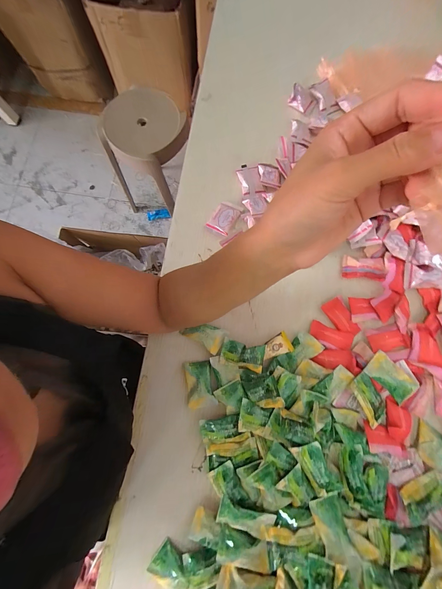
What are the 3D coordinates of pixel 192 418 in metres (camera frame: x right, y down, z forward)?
(-0.042, 0.179, 0.372)

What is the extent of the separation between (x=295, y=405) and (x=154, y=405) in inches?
8.06

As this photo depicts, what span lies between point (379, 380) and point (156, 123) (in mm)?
1343

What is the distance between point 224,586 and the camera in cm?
31.2

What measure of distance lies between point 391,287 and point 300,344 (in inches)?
6.76

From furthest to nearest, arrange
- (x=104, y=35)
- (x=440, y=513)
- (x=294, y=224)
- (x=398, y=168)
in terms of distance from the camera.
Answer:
(x=104, y=35)
(x=440, y=513)
(x=294, y=224)
(x=398, y=168)

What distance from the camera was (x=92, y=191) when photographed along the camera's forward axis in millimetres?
1341

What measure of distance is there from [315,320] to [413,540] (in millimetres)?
277

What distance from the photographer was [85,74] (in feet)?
4.535

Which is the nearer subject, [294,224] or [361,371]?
[294,224]

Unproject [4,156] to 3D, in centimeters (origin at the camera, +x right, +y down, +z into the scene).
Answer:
(-125.1, -79.7, 147.7)

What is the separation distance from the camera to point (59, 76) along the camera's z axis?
57.18 inches

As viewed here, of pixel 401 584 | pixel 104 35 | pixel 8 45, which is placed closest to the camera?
pixel 401 584

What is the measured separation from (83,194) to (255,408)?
4.735 feet

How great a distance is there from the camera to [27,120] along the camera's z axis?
158.3 centimetres

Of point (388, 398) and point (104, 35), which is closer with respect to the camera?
point (388, 398)

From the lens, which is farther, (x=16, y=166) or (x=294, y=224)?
(x=16, y=166)

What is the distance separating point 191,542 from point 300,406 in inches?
9.11

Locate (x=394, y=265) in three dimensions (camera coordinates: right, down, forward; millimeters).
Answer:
(272, -45, 401)

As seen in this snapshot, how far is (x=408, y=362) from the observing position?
37.7 cm

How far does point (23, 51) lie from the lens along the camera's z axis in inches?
55.11

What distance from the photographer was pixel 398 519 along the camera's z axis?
0.321 m

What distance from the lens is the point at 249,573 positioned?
1.039ft
